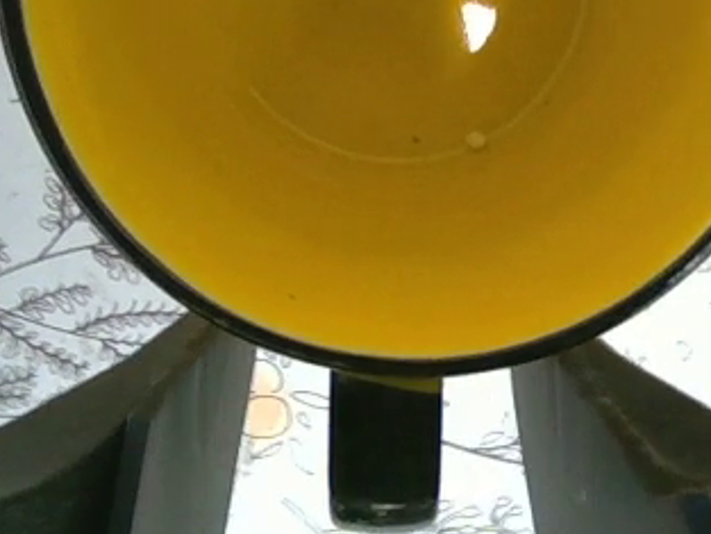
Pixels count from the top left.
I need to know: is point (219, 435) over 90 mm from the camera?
yes
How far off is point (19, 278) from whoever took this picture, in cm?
about 19.8 cm
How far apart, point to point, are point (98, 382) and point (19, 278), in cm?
about 10.5 cm
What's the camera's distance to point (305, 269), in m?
about 0.114 m
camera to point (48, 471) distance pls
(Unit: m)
about 0.077 m
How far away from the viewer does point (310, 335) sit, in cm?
about 10.2 cm
